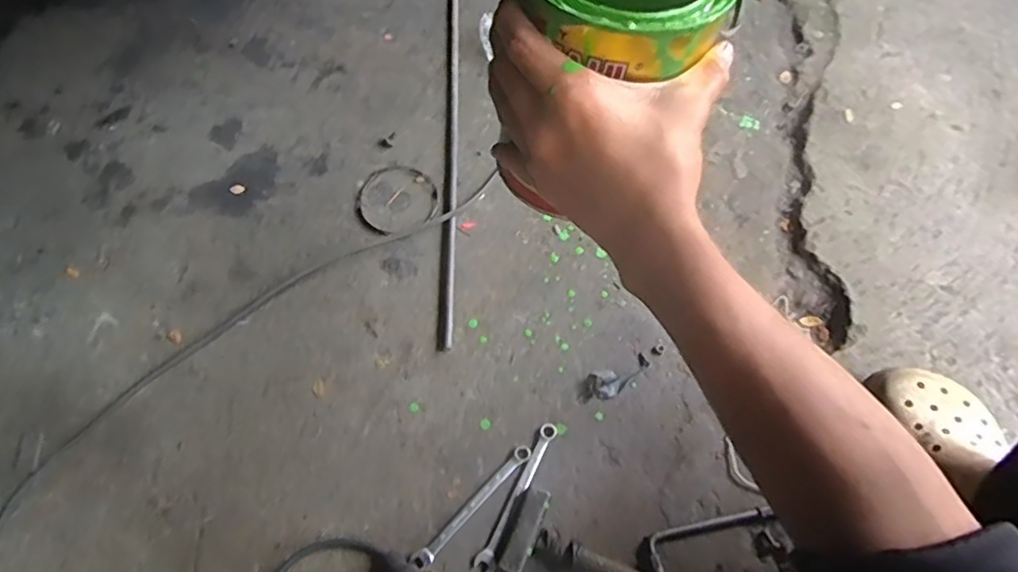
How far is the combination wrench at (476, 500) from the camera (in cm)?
59.7
